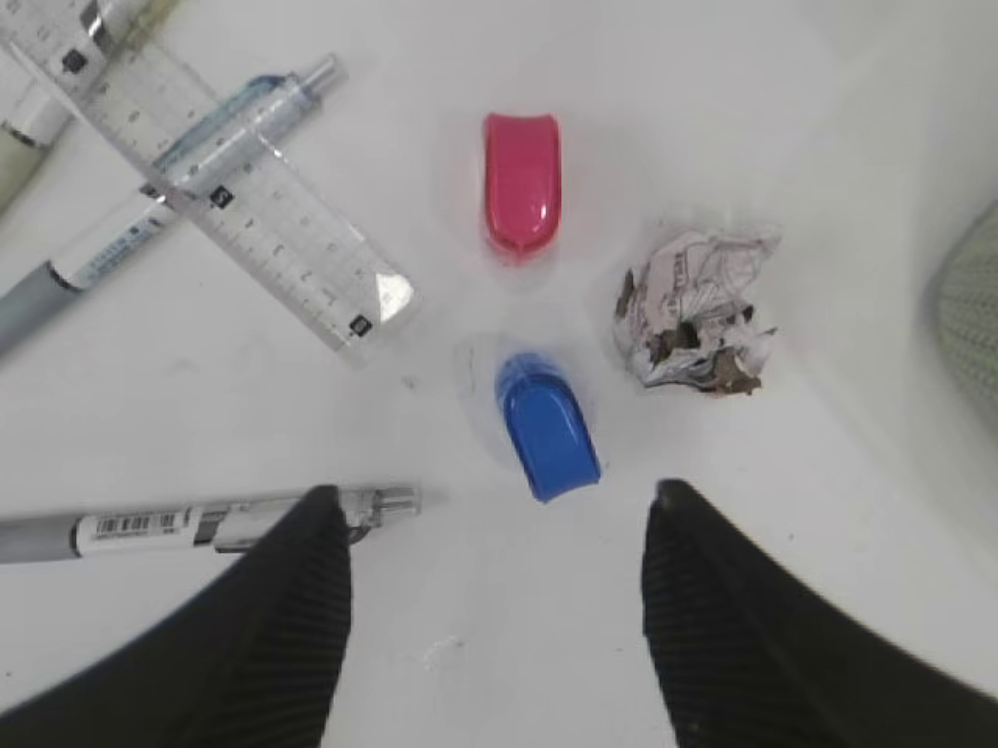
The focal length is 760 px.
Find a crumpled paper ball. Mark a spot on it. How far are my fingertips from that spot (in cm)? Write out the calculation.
Where the fingertips would meet: at (494, 506), depth ≈ 12.1 cm
Crumpled paper ball: at (694, 307), depth ≈ 19.3 cm
Forward = object depth - fingertip depth = 19.3 - 12.1 = 7.2 cm
Right of the fingertips ≈ 5.0 cm
Down from the fingertips ≈ -3.5 cm
Total distance = √(forward² + right² + down²) = √(7.2² + 5.0² + (-3.5)²) = 9.4 cm
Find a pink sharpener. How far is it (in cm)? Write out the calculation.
Position in the image: (520, 181)
Edge pixels: (522, 117), (522, 261)
Size in pixels = 261 - 117 = 144 px
Actual size ≈ 3.6 cm
Depth = focal length · actual size / size in pixels = 760 · 3.6 / 144 = 19.0 cm
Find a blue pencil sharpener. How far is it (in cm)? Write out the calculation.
Position in the image: (546, 427)
Edge pixels: (519, 355), (570, 488)
Size in pixels = √((570 - 519)² + (488 - 355)²) = 142 px
Actual size ≈ 3.8 cm
Depth = focal length · actual size / size in pixels = 760 · 3.8 / 142 = 20.3 cm
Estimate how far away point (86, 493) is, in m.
0.222
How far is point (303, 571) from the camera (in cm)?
9.3
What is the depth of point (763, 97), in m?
0.221
